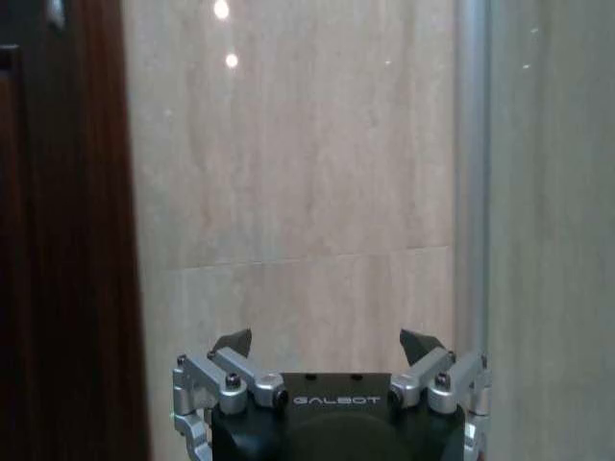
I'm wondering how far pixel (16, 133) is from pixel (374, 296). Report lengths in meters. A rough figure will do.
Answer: 0.60m.
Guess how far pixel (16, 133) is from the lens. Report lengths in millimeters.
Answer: 498mm.
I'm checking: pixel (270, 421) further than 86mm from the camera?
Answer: Yes.
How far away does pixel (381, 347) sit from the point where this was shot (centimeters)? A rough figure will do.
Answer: 52cm.
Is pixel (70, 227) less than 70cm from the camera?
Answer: Yes.
